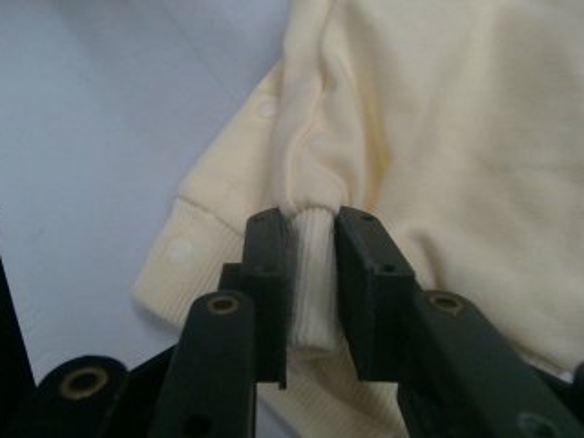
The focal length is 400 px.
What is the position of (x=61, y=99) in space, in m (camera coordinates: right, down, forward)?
(-0.109, -0.056, 0.180)

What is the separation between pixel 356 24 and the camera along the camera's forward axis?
0.544 feet

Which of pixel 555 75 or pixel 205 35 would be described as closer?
pixel 555 75

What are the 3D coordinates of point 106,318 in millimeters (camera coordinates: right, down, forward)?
(-64, 34, 133)

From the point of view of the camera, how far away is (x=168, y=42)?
0.195m

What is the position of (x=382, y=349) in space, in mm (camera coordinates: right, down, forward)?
(17, 25, 75)

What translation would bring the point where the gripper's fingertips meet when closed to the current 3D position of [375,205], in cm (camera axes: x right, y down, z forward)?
(2.1, -1.0, 0.7)

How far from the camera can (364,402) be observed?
9.4cm

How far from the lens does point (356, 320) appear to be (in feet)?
0.262

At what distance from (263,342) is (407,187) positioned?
2.74 inches

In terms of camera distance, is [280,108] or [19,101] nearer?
[280,108]

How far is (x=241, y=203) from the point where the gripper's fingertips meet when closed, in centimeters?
3.3

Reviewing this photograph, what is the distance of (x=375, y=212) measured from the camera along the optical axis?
117mm

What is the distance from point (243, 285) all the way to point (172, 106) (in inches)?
5.00

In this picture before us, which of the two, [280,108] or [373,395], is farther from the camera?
[280,108]

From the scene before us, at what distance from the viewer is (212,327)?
0.063 meters

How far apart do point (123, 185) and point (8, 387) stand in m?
0.154

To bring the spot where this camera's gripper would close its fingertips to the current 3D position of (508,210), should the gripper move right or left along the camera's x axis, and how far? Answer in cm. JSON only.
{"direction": "right", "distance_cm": 5.8}

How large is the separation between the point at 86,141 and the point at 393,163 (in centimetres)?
12.9

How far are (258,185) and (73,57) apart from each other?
13.1 centimetres

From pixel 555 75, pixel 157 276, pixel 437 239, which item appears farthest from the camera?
pixel 555 75

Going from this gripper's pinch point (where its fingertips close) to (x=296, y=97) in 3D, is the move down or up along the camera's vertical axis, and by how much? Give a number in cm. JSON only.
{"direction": "up", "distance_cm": 5.2}

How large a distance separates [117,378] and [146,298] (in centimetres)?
7.9

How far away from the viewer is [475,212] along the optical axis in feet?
0.382

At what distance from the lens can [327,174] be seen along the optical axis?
4.72 inches

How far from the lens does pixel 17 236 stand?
148 millimetres

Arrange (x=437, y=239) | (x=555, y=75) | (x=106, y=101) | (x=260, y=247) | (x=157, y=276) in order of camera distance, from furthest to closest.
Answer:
(x=106, y=101) → (x=555, y=75) → (x=157, y=276) → (x=437, y=239) → (x=260, y=247)
